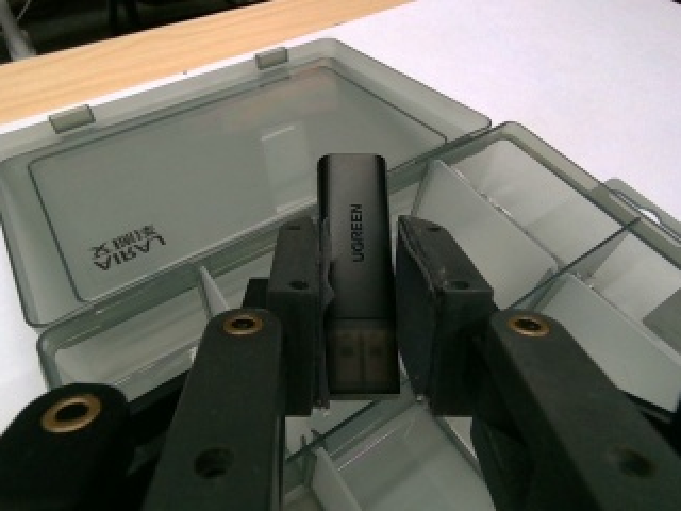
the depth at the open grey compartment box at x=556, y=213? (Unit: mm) 194
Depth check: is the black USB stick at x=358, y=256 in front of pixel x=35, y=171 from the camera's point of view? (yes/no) yes
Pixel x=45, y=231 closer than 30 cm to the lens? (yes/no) yes
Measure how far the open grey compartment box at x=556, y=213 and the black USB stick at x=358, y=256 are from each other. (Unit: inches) 5.1
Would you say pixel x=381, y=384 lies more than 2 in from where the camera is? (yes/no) yes
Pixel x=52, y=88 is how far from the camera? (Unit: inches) 11.0
